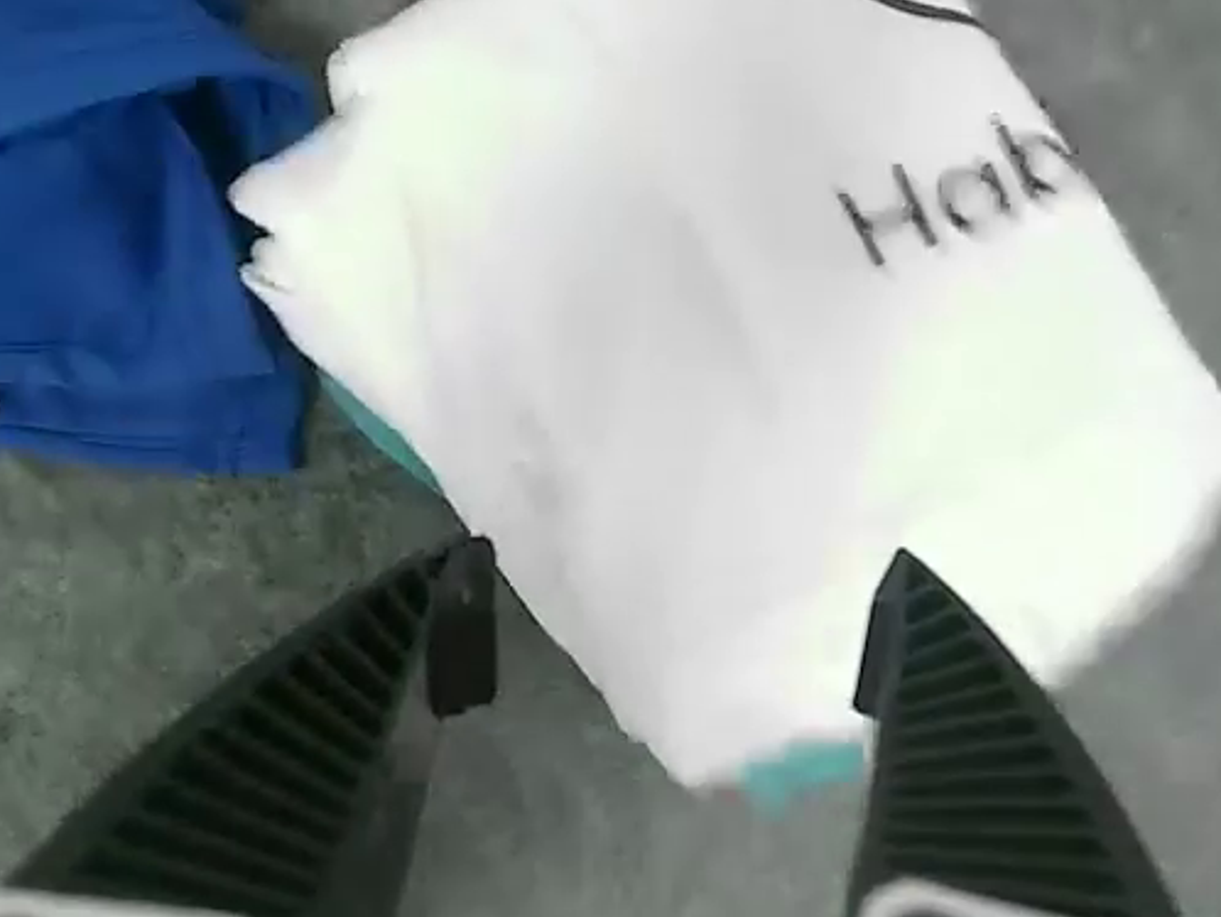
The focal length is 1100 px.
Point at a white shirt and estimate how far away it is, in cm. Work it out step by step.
Pixel: (746, 366)
Endpoints: (464, 521), (1054, 130)
Apparent size = √((1054 − 464)² + (521 − 130)²) = 708 px
Real size ≈ 14.7 cm
Depth = focal length × real size / apparent size = 1100 × 14.7 / 708 = 22.8 cm
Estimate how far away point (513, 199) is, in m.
0.209
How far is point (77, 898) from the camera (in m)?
0.075
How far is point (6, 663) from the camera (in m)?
0.258
